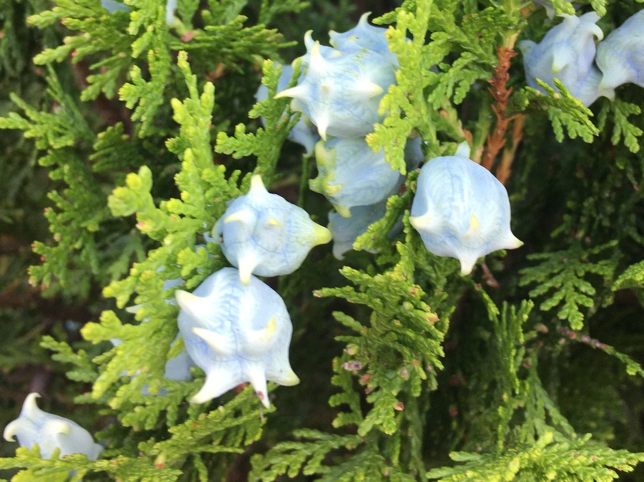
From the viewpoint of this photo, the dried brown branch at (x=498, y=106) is 0.15 metres away.
